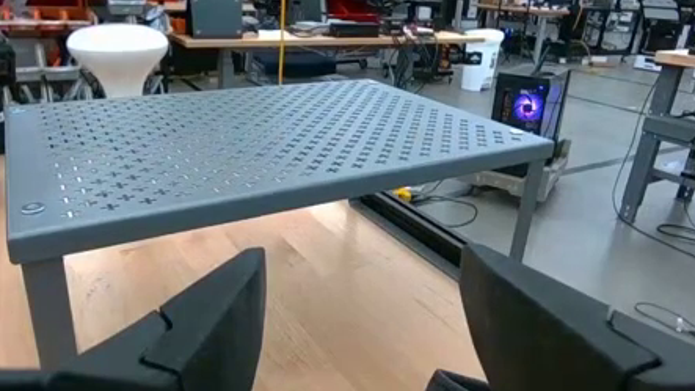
Operator: How far into the scene is the spot at x=104, y=198, counting from the camera?
Robot: Approximately 22.9 centimetres
Operator: Check: the spot at x=303, y=198 nearer than 10 centimetres to camera? Yes or no?
Robot: No
Operator: Estimate depth: the spot at x=99, y=266.
Robot: Approximately 41.2 centimetres
Operator: Estimate depth: the spot at x=361, y=372.
Robot: Approximately 33.9 centimetres
Operator: Can you tell how far the spot at x=414, y=324 is from the camera?
Robot: Approximately 39.0 centimetres
Operator: For the log: distance between the spot at x=414, y=324 and the spot at x=468, y=267?
Robot: Approximately 29.8 centimetres
